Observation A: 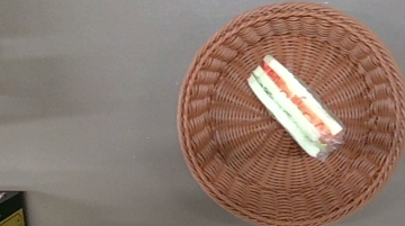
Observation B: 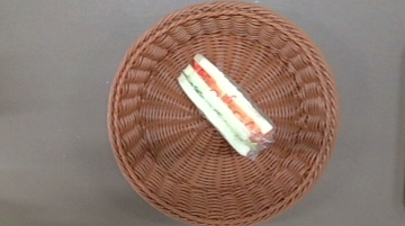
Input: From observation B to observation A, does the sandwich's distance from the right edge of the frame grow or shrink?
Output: shrink
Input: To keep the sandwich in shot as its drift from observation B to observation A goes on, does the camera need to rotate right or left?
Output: right
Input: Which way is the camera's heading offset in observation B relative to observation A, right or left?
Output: right
